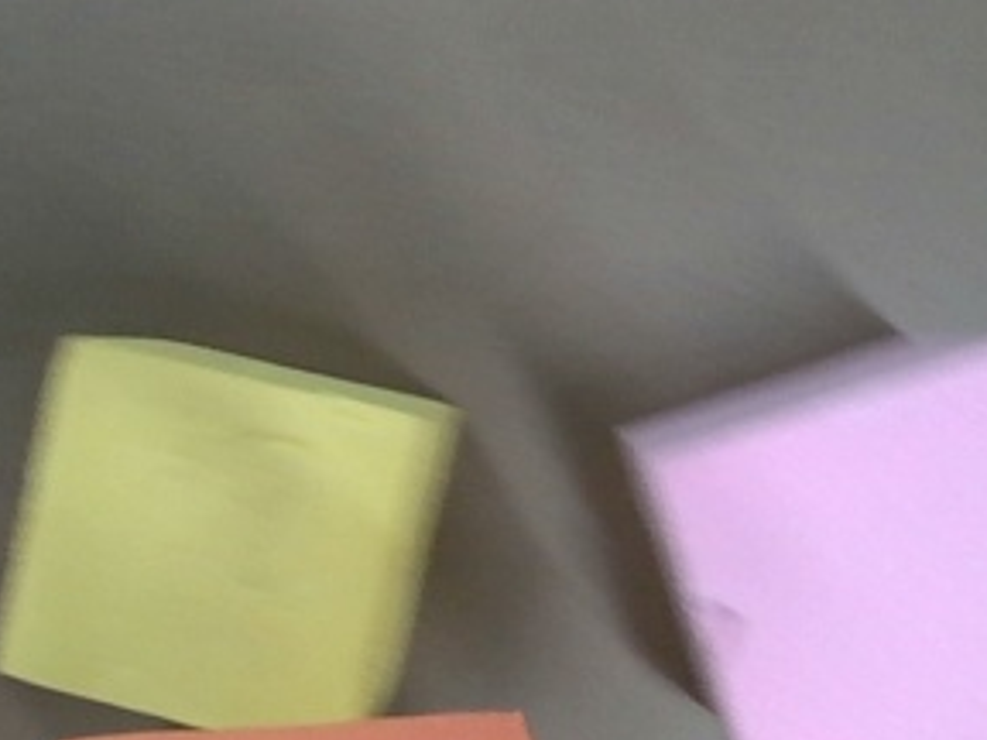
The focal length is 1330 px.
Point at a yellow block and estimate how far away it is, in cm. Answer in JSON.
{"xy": [217, 556], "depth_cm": 21.8}
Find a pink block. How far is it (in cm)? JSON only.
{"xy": [875, 515], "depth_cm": 20.1}
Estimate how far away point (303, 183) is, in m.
0.270
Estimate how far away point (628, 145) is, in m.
0.261
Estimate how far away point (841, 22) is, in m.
0.254
